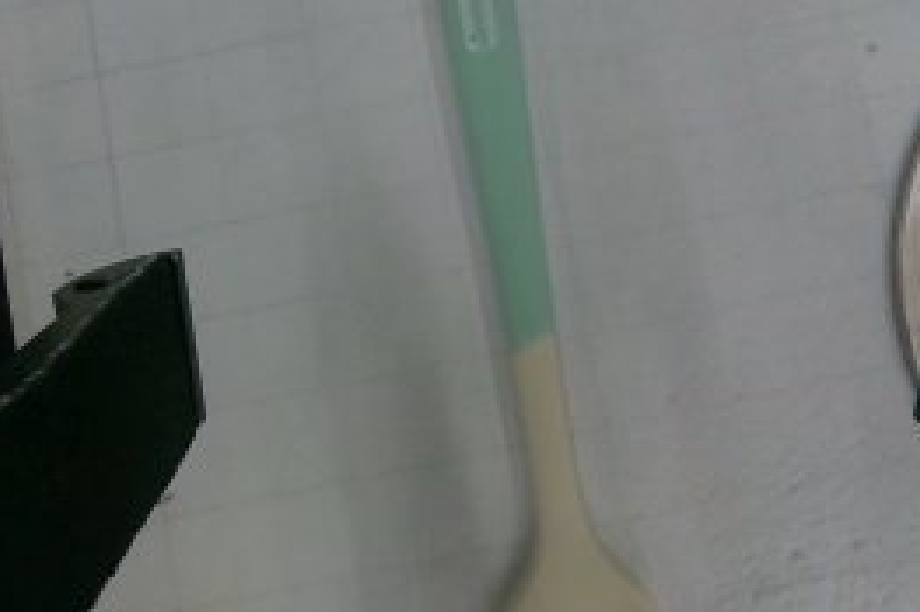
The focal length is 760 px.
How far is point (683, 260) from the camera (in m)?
0.165
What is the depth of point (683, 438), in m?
0.162
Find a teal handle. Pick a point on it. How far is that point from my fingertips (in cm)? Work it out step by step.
Where the fingertips would meet: pixel (537, 290), depth ≈ 11.2 cm
Teal handle: pixel (477, 12), depth ≈ 17.1 cm
Ahead = object depth - fingertip depth = 17.1 - 11.2 = 5.9 cm
Right of the fingertips ≈ -0.9 cm
Down from the fingertips ≈ -5.9 cm
Straight-line distance = sqrt(ahead^2 + right^2 + down^2) = sqrt(5.9^2 + (-0.9)^2 + (-5.9)^2) = 8.4 cm
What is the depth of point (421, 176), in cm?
16.7
